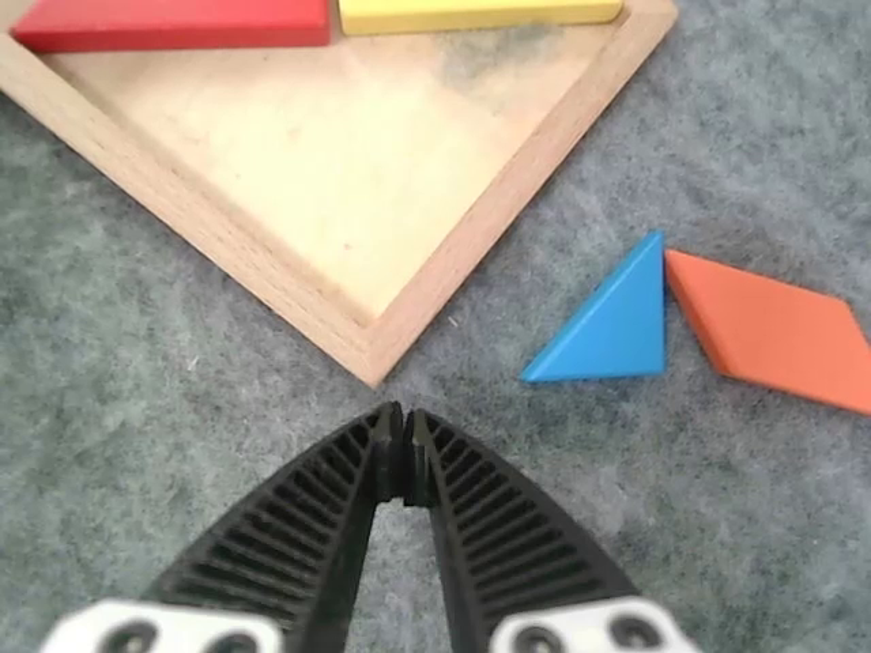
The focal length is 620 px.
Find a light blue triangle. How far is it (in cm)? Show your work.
Position in the image: (613, 333)
Opposite edges: (586, 300), (663, 369)
Apparent size = √((663 − 586)² + (369 − 300)²) = 103 px
Real size ≈ 2.5 cm
Distance = focal length × real size ÷ apparent size = 620 × 2.5 ÷ 103 = 15.0 cm
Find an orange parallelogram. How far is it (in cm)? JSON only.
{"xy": [769, 333], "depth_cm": 15.2}
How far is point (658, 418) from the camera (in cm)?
15.6
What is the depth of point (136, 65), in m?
0.146
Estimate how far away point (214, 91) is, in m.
0.148
